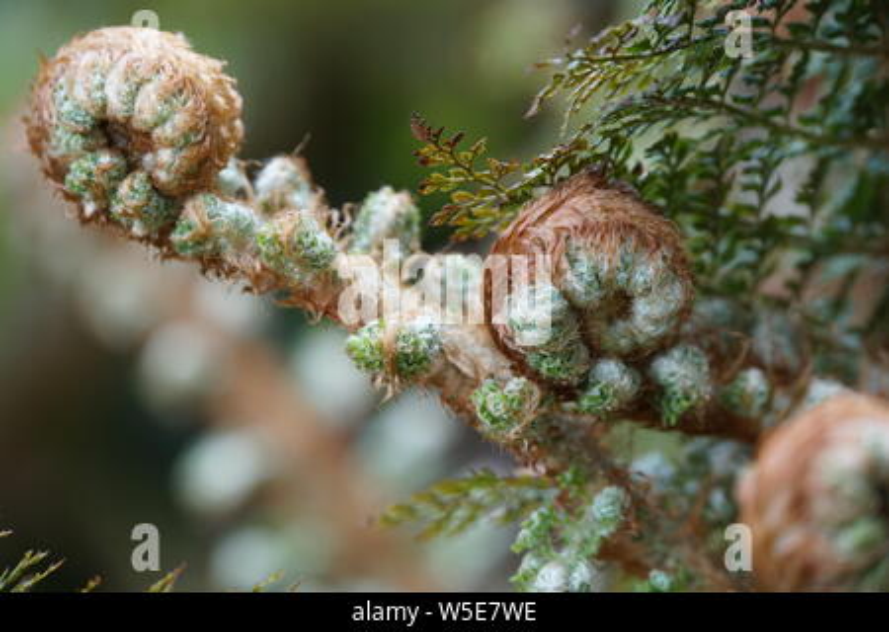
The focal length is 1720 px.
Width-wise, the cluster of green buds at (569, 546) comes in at 0.013 metres.
